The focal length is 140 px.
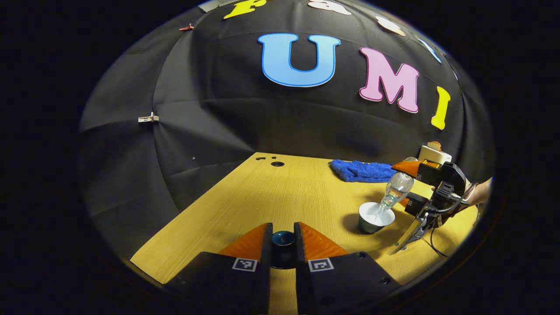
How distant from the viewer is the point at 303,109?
0.523 m

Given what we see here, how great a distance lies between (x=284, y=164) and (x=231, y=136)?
0.299 m

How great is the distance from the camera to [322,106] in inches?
19.73

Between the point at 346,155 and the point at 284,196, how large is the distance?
417 millimetres

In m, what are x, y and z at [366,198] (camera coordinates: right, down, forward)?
(0.247, 0.127, 0.328)

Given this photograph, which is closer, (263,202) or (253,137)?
(263,202)

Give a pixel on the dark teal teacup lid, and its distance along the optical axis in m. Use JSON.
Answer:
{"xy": [282, 239], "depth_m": 0.113}

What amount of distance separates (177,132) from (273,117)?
1.473 ft

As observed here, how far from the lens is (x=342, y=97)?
464 millimetres

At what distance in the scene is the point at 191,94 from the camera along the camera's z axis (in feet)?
1.612

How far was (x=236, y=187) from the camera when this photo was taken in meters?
0.375

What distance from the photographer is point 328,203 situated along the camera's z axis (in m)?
0.319

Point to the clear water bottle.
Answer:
[397, 187]

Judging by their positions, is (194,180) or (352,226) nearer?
(352,226)

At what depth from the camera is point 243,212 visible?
0.869 feet

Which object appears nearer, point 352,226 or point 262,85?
point 352,226

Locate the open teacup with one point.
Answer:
(375, 217)

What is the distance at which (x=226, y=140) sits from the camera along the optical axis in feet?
2.065

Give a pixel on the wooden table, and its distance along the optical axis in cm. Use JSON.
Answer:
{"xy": [262, 197], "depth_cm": 33.7}

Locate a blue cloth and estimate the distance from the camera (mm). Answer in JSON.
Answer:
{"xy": [361, 170], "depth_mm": 454}

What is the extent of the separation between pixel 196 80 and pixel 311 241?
763 millimetres

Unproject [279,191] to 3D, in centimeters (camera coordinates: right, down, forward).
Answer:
(-0.2, 10.1, 36.9)
